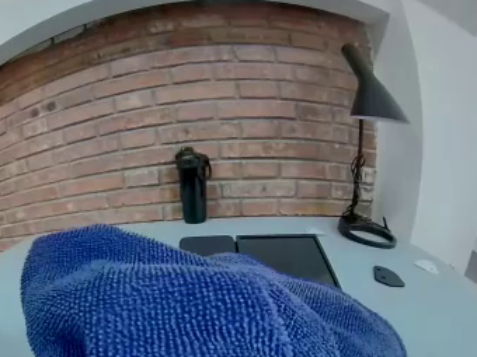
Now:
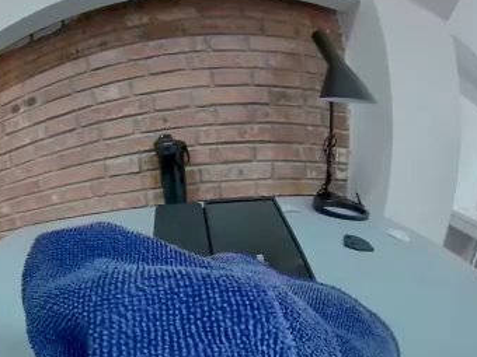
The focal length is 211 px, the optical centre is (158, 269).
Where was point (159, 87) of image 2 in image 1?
[182, 97]
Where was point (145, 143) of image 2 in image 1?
[165, 155]
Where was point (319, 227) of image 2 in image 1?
[347, 255]
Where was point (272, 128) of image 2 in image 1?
[298, 144]
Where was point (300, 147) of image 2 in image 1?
[326, 165]
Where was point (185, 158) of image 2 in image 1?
[207, 173]
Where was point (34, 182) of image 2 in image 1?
[50, 189]
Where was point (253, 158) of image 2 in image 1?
[277, 175]
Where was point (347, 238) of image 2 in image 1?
[377, 271]
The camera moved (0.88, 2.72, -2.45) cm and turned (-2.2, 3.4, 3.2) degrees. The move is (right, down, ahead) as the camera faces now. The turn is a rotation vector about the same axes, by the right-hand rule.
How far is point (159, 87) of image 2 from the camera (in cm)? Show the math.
Match in image 1: (182, 97)
Lens distortion: too large to triangulate
Depth ≈ 51.3 cm
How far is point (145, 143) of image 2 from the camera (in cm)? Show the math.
Match in image 1: (165, 155)
Lens distortion: too large to triangulate
Depth ≈ 59.9 cm
